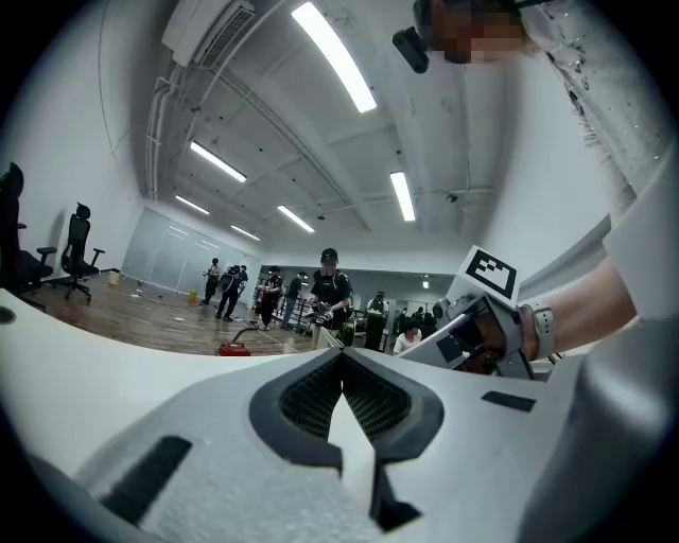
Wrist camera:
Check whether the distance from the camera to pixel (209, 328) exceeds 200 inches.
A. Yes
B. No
B

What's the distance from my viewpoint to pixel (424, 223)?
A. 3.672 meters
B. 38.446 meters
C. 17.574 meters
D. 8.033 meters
A

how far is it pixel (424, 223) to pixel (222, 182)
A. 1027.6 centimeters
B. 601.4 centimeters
B

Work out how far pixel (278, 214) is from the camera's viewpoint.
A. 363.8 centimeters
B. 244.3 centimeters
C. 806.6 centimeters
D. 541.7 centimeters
D

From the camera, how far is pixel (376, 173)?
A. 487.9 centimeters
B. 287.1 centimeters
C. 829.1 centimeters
B

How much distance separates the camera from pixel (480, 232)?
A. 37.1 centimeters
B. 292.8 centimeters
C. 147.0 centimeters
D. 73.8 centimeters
B

